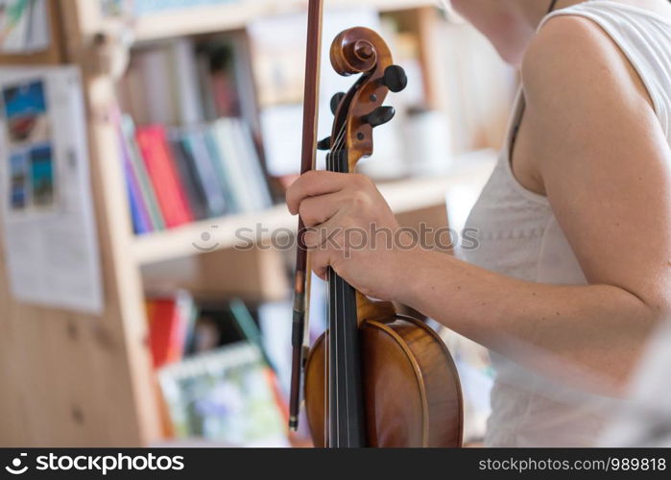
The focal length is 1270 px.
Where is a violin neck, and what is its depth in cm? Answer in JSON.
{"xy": [344, 351], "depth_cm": 105.0}
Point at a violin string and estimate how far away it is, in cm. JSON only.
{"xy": [335, 321], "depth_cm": 105.4}
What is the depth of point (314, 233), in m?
1.03
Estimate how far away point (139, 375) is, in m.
1.57
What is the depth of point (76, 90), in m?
1.53
